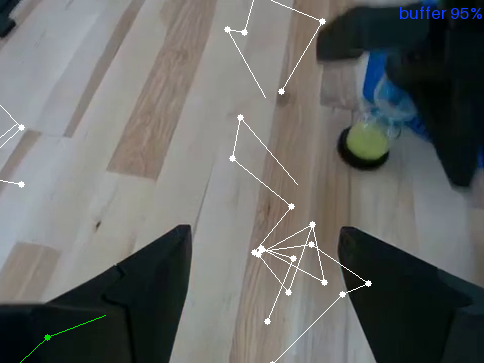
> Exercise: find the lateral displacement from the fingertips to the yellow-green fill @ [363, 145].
0.102 m to the right
